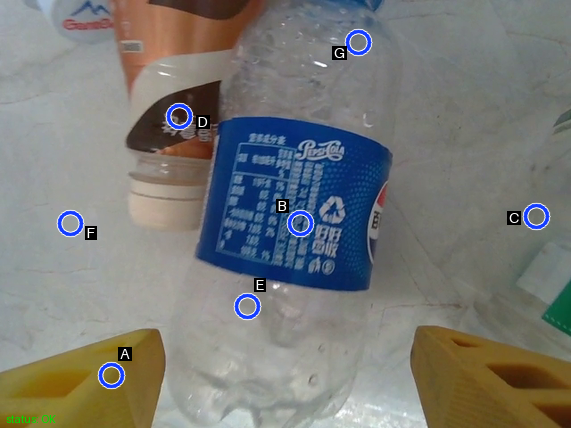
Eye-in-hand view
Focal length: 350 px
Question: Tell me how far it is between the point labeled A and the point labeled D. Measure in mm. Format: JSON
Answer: {"result_mm": 84}

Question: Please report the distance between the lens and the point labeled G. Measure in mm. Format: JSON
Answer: {"result_mm": 98}

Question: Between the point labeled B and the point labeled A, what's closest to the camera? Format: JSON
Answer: {"result": "point labeled A"}

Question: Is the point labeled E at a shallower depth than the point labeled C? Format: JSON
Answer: {"result": true}

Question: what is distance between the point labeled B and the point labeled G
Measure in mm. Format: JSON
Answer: {"result_mm": 54}

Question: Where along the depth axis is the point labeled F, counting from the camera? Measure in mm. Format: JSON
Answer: {"result_mm": 174}

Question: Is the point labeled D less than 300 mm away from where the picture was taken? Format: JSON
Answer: {"result": true}

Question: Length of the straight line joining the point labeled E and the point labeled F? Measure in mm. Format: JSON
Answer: {"result_mm": 128}

